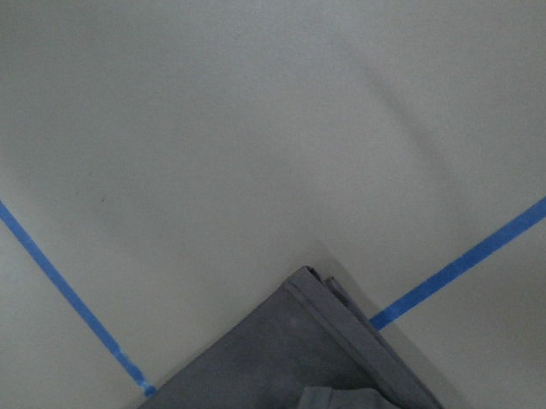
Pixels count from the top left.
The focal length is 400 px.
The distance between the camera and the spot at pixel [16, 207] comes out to 30.8cm.
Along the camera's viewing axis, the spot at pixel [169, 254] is 28.7cm out.
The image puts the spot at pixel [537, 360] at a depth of 24.7cm.
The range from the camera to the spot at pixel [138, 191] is 28.6cm.
